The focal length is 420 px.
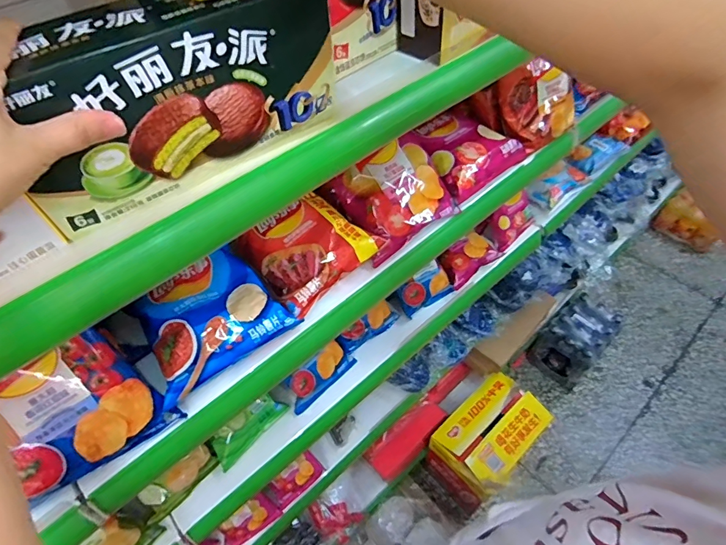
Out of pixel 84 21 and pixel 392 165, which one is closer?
pixel 84 21

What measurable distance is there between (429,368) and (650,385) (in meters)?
1.120

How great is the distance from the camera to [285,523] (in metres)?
1.110

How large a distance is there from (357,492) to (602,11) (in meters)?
1.245

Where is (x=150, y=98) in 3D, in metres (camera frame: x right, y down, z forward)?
(-0.134, -0.110, 0.266)

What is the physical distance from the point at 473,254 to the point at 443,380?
534 millimetres

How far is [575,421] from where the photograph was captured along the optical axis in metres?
1.523

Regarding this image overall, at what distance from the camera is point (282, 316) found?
49.7 cm

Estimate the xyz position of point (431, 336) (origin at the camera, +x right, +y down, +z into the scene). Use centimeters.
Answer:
(17.3, 16.3, 106.6)

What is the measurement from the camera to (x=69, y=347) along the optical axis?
15.68 inches

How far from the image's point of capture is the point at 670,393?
5.243 feet

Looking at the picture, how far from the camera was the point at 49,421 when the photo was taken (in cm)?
39.2

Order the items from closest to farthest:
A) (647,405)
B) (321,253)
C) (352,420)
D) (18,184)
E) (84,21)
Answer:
(18,184)
(84,21)
(321,253)
(352,420)
(647,405)

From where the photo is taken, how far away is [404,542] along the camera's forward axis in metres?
1.138

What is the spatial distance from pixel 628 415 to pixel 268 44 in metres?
1.763

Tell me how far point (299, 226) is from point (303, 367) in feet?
0.897

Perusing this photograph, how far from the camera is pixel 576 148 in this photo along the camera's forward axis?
3.514ft

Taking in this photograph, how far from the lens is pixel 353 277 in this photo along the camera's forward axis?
58.2 centimetres

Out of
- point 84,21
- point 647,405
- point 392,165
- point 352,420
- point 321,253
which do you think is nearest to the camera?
point 84,21

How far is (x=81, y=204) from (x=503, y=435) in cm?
113.0

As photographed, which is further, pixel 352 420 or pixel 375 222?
pixel 352 420

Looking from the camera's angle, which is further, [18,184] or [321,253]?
[321,253]

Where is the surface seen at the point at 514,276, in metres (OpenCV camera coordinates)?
(0.393, 0.010, 1.089)
